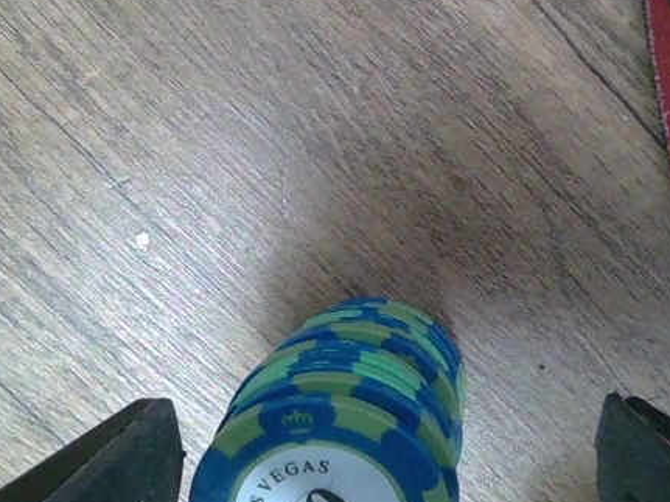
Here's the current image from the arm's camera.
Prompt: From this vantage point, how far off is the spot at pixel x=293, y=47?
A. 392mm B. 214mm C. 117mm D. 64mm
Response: C. 117mm

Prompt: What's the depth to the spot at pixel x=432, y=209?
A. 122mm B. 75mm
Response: A. 122mm

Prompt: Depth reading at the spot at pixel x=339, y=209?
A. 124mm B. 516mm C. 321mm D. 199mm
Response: A. 124mm

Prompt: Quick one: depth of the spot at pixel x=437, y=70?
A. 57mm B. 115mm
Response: B. 115mm

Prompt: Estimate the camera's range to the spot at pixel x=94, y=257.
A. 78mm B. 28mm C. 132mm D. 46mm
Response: C. 132mm

